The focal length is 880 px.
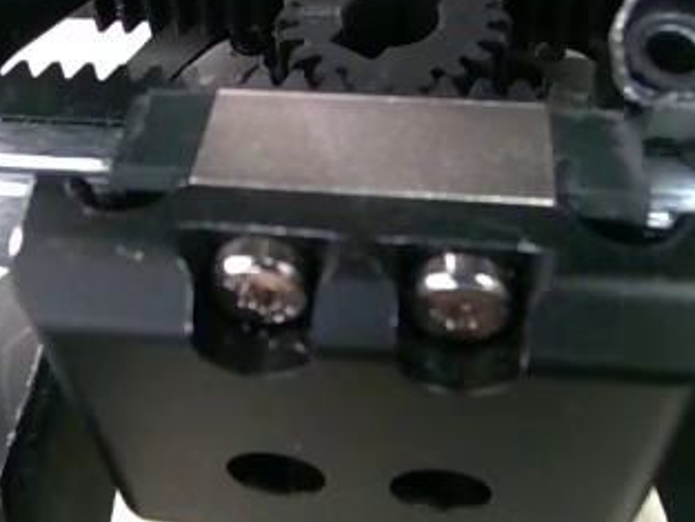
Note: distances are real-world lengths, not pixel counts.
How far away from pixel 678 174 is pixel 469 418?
23 mm

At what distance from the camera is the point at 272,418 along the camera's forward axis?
64 millimetres

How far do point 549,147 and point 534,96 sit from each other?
15 millimetres

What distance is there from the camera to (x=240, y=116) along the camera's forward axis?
59 mm

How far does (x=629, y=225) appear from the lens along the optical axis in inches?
2.26

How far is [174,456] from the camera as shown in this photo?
6.8 centimetres

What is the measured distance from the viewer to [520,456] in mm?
64

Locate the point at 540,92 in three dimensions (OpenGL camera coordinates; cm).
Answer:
(1.7, 1.5, -7.7)

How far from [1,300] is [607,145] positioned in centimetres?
5.4

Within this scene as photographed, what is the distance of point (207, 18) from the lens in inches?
3.27

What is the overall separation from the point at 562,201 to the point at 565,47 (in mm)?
32

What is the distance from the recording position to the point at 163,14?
3.31 inches

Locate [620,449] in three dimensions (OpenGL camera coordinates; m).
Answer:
(0.019, -0.013, -0.063)

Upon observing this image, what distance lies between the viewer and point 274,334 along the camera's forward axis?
61 millimetres

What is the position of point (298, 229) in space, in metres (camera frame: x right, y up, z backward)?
(-0.003, 0.002, -0.057)

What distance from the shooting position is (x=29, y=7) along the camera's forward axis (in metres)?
0.066
